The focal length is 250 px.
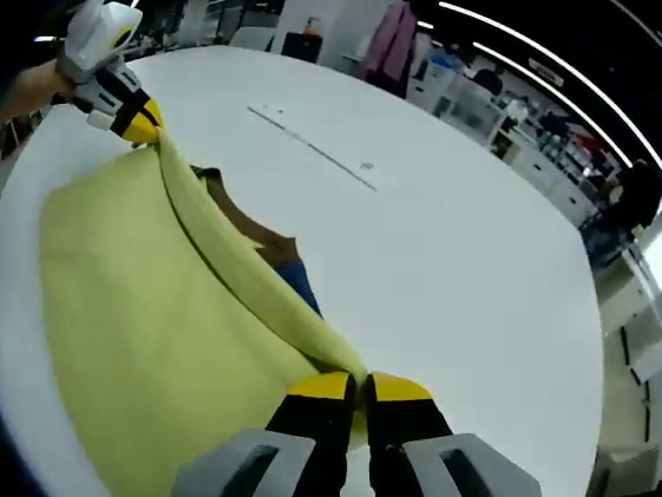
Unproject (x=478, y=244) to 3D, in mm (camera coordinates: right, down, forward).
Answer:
(179, -5, 267)

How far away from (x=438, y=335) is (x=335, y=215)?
0.465ft

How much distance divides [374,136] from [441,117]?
181.9 centimetres

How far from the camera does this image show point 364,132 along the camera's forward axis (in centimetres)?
40.3

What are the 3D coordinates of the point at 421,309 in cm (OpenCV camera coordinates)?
(7.2, 4.9, 18.7)

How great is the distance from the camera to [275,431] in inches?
2.40

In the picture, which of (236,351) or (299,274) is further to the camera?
(299,274)

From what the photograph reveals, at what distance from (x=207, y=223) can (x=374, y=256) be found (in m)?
0.14

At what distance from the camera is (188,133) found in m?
0.29

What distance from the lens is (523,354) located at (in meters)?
0.17

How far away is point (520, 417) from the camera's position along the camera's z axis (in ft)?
0.42

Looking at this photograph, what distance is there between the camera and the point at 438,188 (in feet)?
1.09

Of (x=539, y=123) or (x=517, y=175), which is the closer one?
(x=517, y=175)

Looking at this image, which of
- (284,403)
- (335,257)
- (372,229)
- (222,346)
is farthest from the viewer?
(372,229)

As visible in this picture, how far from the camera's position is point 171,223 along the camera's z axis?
16.8 centimetres

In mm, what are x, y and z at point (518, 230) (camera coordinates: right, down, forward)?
(308, -32, 329)

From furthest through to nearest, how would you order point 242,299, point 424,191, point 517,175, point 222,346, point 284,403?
point 517,175, point 424,191, point 242,299, point 222,346, point 284,403

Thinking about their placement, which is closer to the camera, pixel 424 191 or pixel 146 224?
pixel 146 224

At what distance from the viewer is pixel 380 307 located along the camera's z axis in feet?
0.59

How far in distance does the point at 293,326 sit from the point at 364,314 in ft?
0.21

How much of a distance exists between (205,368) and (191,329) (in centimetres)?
2.4

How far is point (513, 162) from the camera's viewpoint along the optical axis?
150.5 centimetres

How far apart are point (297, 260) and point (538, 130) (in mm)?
6100
